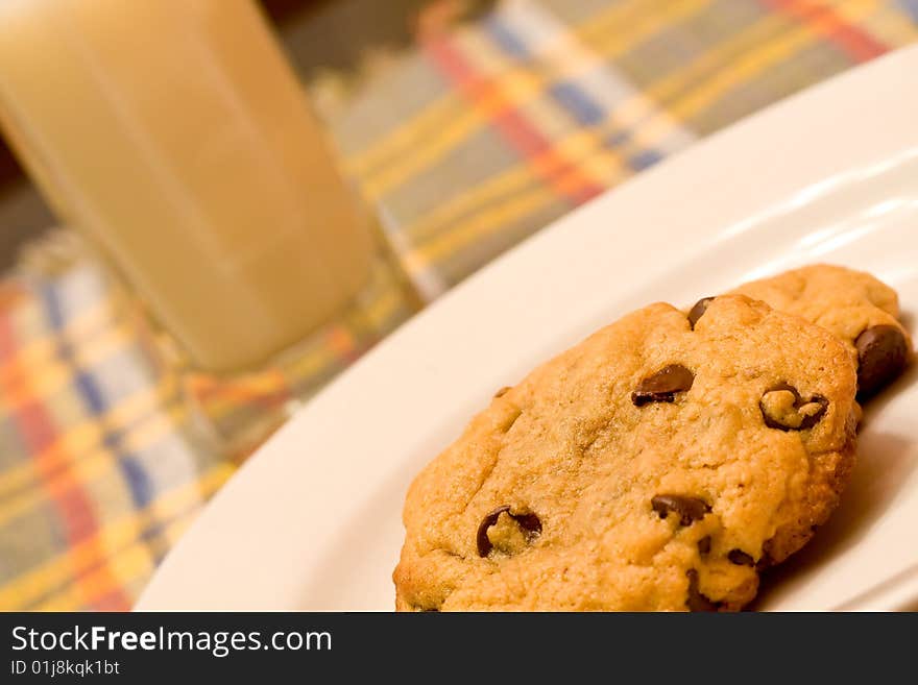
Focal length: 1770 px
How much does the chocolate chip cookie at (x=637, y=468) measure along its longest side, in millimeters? 74 millimetres
